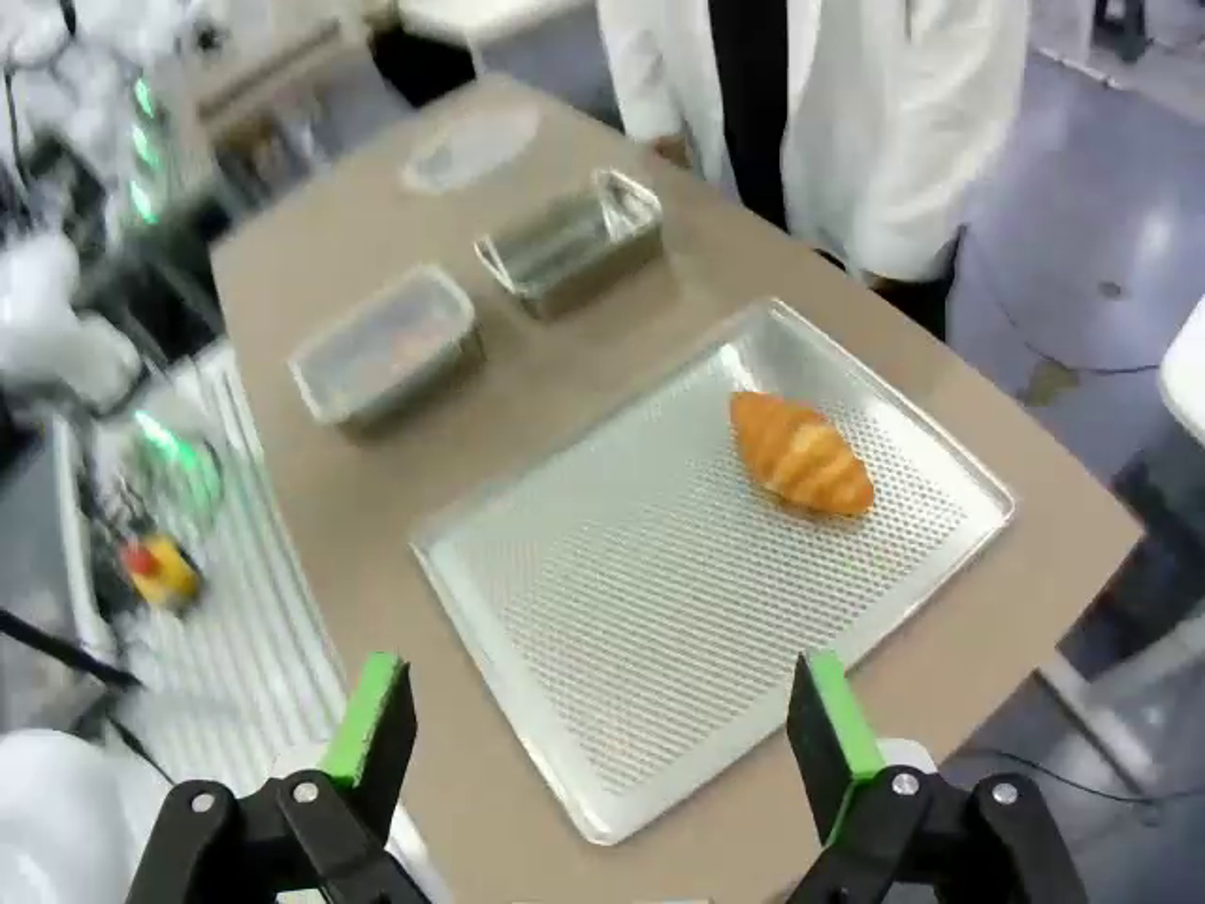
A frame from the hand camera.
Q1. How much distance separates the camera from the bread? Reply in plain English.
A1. Its depth is about 49.4 cm.

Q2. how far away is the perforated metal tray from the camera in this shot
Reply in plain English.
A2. Depth: 50.6 cm.

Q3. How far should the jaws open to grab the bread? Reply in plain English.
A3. About 7.3 cm across.

